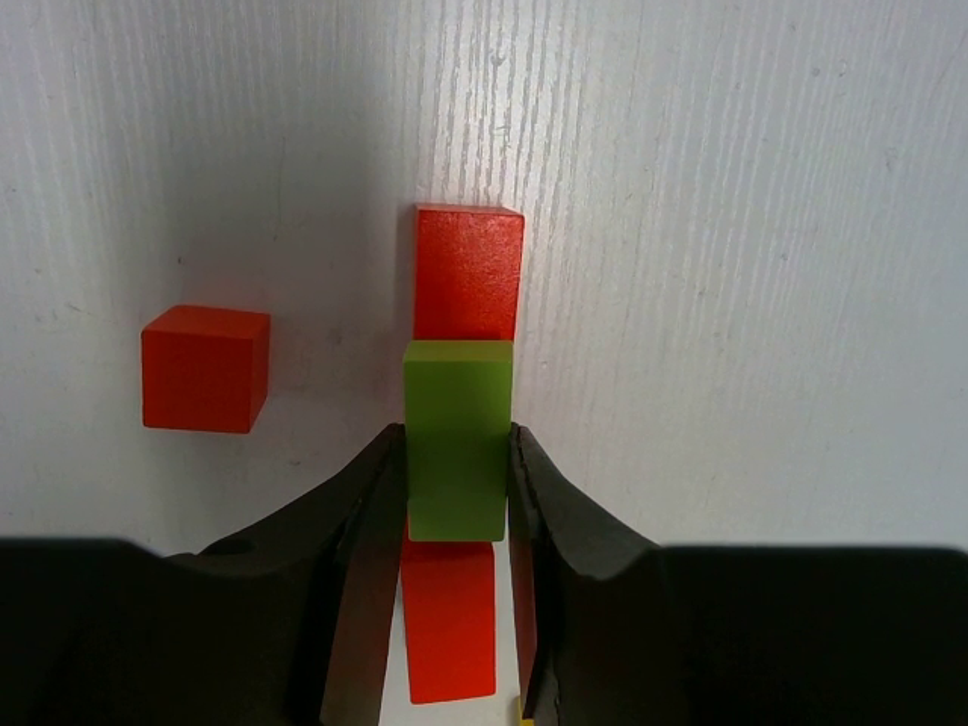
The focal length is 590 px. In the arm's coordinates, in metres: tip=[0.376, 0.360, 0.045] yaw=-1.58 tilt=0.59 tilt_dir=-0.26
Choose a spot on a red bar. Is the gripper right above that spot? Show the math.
Red bar: at (445, 575)
Spot straight below the gripper: (459, 437)
Offset right in the picture ≈ -0.005 m
Offset up in the picture ≈ -0.036 m
Picture right, in the arm's axes = (cos(yaw), sin(yaw)) = (cos(-1.58), sin(-1.58)) = (-0.009, -1.000)
Picture up, in the arm's axes = (-sin(yaw), cos(yaw)) = (1.000, -0.009)
Move = offset right × picture right + offset up × picture up = -0.005 × (-0.009, -1.000) + (-0.036) × (1.000, -0.009) = (-0.036, 0.005) m
New position = tip + move = (0.376, 0.360) + (-0.036, 0.005) = (0.340, 0.365) m
Distance to move = √((-0.036)² + 0.005²) = 0.036 m
Lined up (within 0.02 m)? 0.036 ≥ 0.02, so no
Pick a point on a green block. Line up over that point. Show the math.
Green block: at (456, 378)
Spot straight below the gripper: (459, 437)
Offset right in the picture ≈ -0.002 m
Offset up in the picture ≈ 0.019 m
Picture right, in the arm's axes = (cos(yaw), sin(yaw)) = (cos(-1.58), sin(-1.58)) = (-0.009, -1.000)
Picture up, in the arm's axes = (-sin(yaw), cos(yaw)) = (1.000, -0.009)
Move = offset right × picture right + offset up × picture up = -0.002 × (-0.009, -1.000) + 0.019 × (1.000, -0.009) = (0.019, 0.002) m
New position = tip + move = (0.376, 0.360) + (0.019, 0.002) = (0.395, 0.362) m
Distance to move = √(0.019² + 0.002²) = 0.019 m
Lined up to begin with (within 0.02 m)? 0.019 < 0.02, so yes
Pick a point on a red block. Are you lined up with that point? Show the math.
Red block: at (203, 354)
Spot straight below the gripper: (459, 437)
Offset right in the picture ≈ -0.060 m
Offset up in the picture ≈ 0.022 m
Picture right, in the arm's axes = (cos(yaw), sin(yaw)) = (cos(-1.58), sin(-1.58)) = (-0.009, -1.000)
Picture up, in the arm's axes = (-sin(yaw), cos(yaw)) = (1.000, -0.009)
Move = offset right × picture right + offset up × picture up = -0.060 × (-0.009, -1.000) + 0.022 × (1.000, -0.009) = (0.023, 0.060) m
New position = tip + move = (0.376, 0.360) + (0.023, 0.060) = (0.399, 0.420) m
Distance to move = √(0.023² + 0.060²) = 0.064 m
Lined up (within 0.02 m)? 0.064 ≥ 0.02, so no
